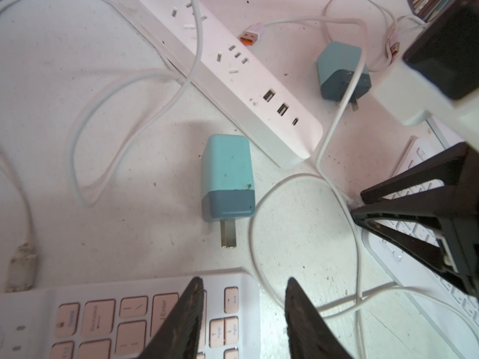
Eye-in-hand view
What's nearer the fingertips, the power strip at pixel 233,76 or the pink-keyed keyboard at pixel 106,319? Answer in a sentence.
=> Considering the power strip at pixel 233,76 and the pink-keyed keyboard at pixel 106,319, the one nearest the gripper tips turns out to be the pink-keyed keyboard.
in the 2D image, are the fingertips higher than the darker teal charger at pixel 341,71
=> No.
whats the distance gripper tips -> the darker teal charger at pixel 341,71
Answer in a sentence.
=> The distance from the fingertips to the darker teal charger at pixel 341,71 is 18.8 centimetres.
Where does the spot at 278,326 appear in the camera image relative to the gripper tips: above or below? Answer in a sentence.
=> In the camera image, the spot at 278,326 is below the gripper tips.
